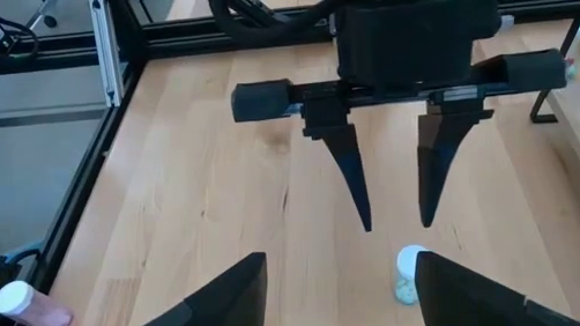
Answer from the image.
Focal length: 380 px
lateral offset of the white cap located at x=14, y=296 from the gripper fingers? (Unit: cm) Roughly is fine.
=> Left by 25 cm.
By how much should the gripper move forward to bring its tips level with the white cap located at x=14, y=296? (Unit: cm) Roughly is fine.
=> Around 15 cm.
